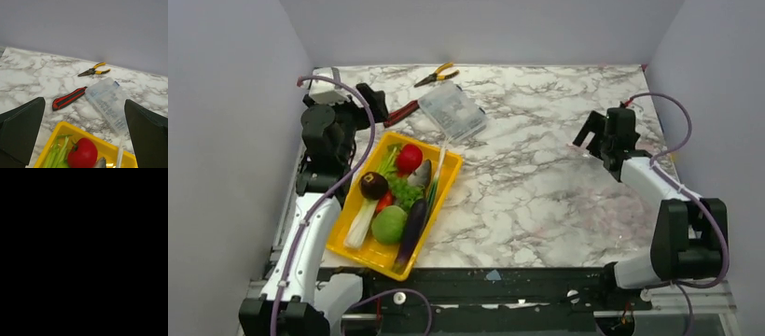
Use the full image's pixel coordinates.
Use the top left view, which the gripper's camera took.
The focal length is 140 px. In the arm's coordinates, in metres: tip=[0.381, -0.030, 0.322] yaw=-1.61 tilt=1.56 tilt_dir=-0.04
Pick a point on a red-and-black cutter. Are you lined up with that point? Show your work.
Red-and-black cutter: at (69, 99)
Where the gripper would land, going straight down: (58, 157)
Offset right in the image ≈ 0.014 m
Offset up in the image ≈ 0.188 m
Image right, in the arm's axes = (cos(yaw), sin(yaw)) = (cos(-1.61), sin(-1.61)) = (-0.039, -0.999)
Image up, in the arm's axes = (-sin(yaw), cos(yaw)) = (0.999, -0.039)
Move = offset right × image right + offset up × image up = 0.014 × (-0.039, -0.999) + 0.188 × (0.999, -0.039) = (0.187, -0.021) m
New position = tip + move = (0.381, -0.030) + (0.187, -0.021) = (0.568, -0.051) m
Distance to move = √(0.187² + (-0.021)²) = 0.188 m
Lined up (within 0.02 m)? 0.188 ≥ 0.02, so no
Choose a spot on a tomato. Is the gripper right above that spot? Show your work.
Tomato: at (82, 154)
Where the gripper would land, going straight down: (58, 157)
Offset right in the image ≈ 0.054 m
Offset up in the image ≈ 0.000 m
Image right, in the arm's axes = (cos(yaw), sin(yaw)) = (cos(-1.61), sin(-1.61)) = (-0.039, -0.999)
Image up, in the arm's axes = (-sin(yaw), cos(yaw)) = (0.999, -0.039)
Move = offset right × image right + offset up × image up = 0.054 × (-0.039, -0.999) + 0.000 × (0.999, -0.039) = (-0.002, -0.054) m
New position = tip + move = (0.381, -0.030) + (-0.002, -0.054) = (0.379, -0.084) m
Distance to move = √((-0.002)² + (-0.054)²) = 0.054 m
Lined up (within 0.02 m)? 0.054 ≥ 0.02, so no
